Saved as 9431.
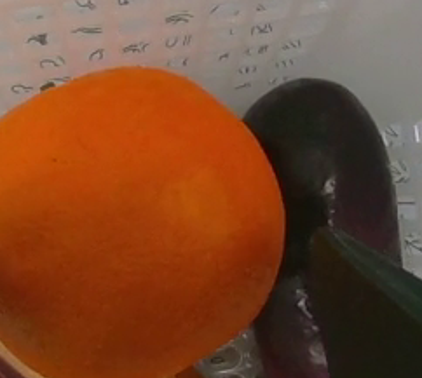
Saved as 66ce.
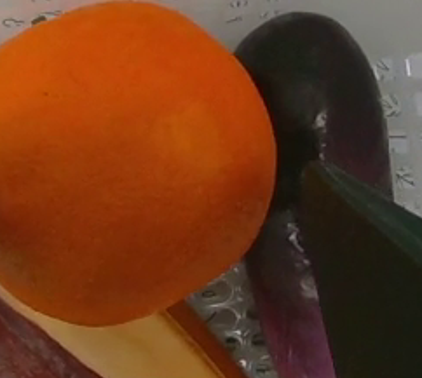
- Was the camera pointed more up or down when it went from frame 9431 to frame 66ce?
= down
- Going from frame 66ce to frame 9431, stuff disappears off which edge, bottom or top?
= bottom
